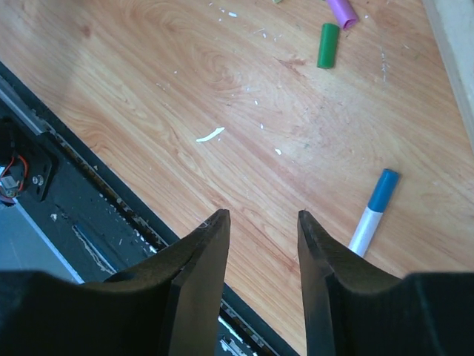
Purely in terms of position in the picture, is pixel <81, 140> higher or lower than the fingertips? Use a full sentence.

In the picture, pixel <81, 140> appears higher than the fingertips.

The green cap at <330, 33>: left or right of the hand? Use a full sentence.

With respect to the fingers, the green cap at <330, 33> is located on the right.

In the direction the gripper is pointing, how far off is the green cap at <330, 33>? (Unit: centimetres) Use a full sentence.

In the gripper's forward direction, the gap from the tips to the green cap at <330, 33> measures 14.8 cm.

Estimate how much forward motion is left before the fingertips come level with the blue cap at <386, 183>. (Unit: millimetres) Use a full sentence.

Along the tool axis, the blue cap at <386, 183> sits beyond the tool tip by 59 mm.

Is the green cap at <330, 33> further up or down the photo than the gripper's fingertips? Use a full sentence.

In the photo, the green cap at <330, 33> appears further up.

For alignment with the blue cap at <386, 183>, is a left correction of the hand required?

No.

